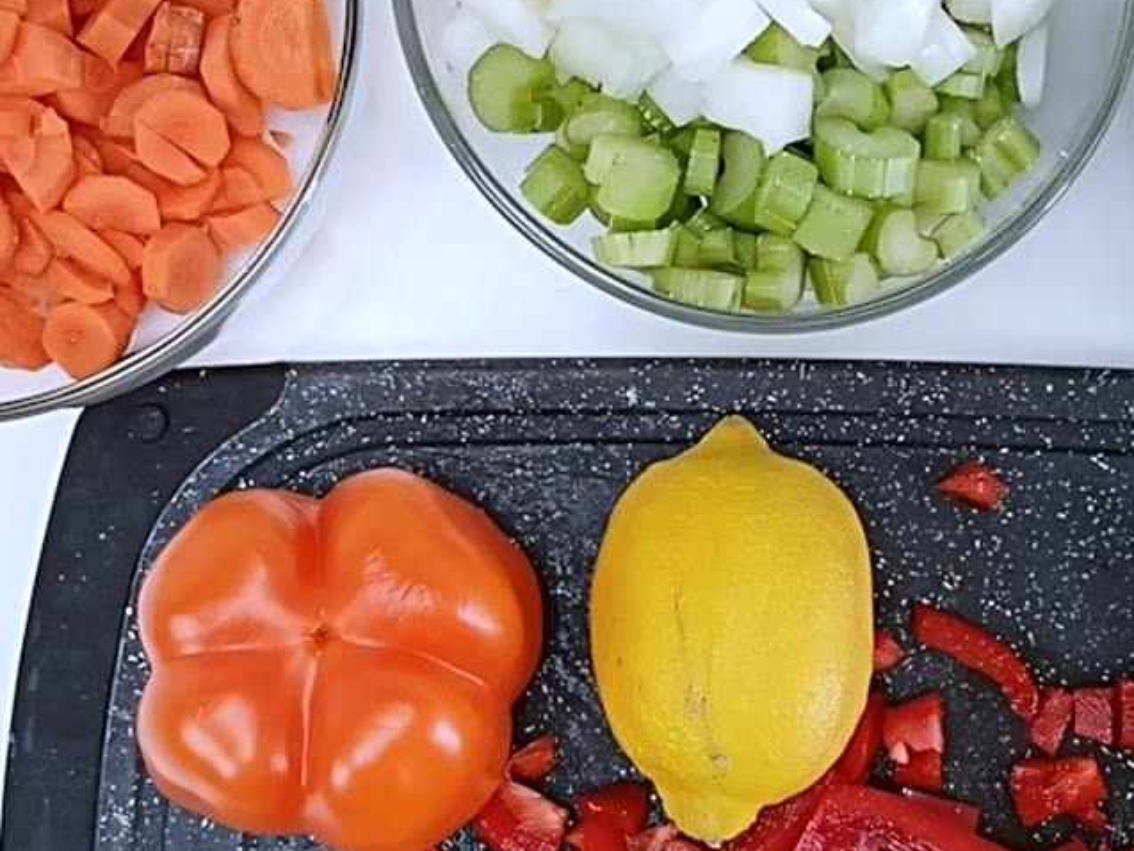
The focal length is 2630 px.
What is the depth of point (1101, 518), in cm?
58.0
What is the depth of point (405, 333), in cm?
58.3
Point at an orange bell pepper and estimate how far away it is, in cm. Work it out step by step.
Pixel: (337, 661)
Edges: (139, 713), (538, 615)
Size in pixels = √((538 - 139)² + (713 - 615)²) = 411 px
True size ≈ 8.3 cm
Depth = focal length · true size / size in pixels = 2630 · 8.3 / 411 = 53.1 cm
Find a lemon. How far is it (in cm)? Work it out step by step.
Pixel: (730, 625)
Edges: (721, 839), (737, 421)
Size in pixels = √((737 - 721)² + (839 - 421)²) = 418 px
True size ≈ 8.3 cm
Depth = focal length · true size / size in pixels = 2630 · 8.3 / 418 = 52.2 cm
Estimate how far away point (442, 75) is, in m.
0.550
